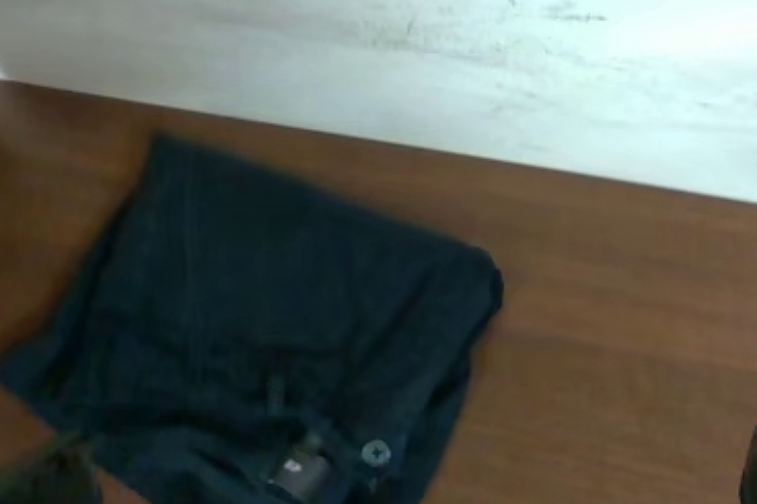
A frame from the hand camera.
| fingertips to the navy cloth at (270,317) along approach axis (cm) | 32.4 |
| lateral correction for the navy cloth (cm) | left 10.9 |
